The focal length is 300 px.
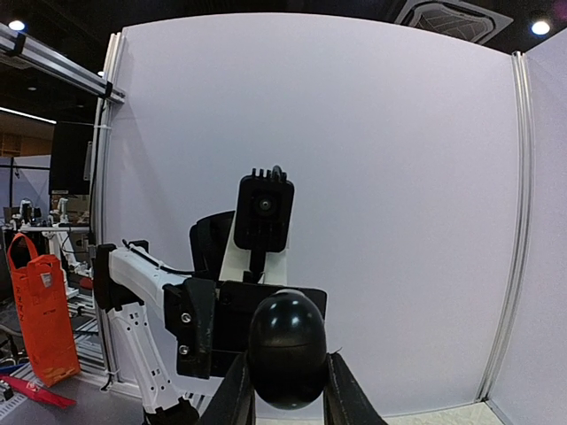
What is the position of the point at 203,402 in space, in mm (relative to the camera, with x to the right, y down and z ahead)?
(-200, 470, 624)

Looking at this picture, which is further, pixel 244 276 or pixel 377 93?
pixel 377 93

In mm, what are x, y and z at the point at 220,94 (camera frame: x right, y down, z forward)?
(-138, -250, 605)

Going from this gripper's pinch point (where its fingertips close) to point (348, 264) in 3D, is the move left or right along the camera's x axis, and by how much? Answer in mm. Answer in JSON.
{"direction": "right", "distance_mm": 133}

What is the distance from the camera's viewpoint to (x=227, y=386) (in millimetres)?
71

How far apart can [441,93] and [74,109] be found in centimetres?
497.1

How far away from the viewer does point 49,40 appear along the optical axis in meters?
2.437

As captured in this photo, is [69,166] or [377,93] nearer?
[377,93]

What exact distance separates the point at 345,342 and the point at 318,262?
20.1 cm

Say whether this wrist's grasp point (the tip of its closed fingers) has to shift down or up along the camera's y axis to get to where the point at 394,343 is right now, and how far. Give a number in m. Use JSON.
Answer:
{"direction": "down", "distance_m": 0.255}

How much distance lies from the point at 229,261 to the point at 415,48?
645mm

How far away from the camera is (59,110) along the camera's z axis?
146.87 inches

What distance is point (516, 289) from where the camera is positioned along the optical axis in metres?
0.591

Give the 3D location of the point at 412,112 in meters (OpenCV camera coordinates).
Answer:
(0.277, -0.214, 0.594)

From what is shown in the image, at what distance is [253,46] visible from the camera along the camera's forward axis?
59.5 centimetres

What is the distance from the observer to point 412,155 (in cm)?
60.1

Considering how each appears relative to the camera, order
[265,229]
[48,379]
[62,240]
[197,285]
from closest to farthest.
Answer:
[197,285] < [265,229] < [48,379] < [62,240]

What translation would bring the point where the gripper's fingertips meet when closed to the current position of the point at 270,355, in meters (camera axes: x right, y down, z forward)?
(-0.005, -0.012, -0.014)

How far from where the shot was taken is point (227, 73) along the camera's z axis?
1.971 feet

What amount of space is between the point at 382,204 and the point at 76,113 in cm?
486.9

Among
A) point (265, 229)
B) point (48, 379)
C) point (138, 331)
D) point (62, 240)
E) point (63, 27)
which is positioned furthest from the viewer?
point (63, 27)

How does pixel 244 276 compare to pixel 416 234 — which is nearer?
pixel 244 276

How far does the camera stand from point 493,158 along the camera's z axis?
595 millimetres

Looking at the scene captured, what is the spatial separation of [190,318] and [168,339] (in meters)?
0.575

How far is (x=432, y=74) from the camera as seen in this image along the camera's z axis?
0.584 meters

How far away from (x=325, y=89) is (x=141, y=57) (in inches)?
17.45

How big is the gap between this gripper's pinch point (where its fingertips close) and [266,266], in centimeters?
12.7
